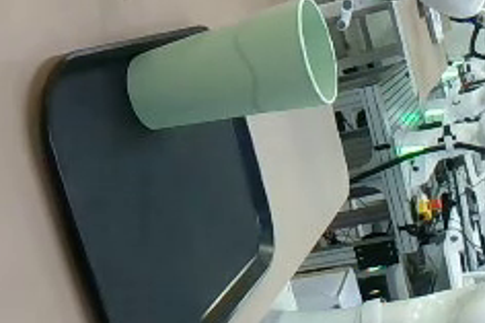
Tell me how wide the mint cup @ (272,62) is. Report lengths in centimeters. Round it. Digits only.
7
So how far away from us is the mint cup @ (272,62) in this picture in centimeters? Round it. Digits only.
55
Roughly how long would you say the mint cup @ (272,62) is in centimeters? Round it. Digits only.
17
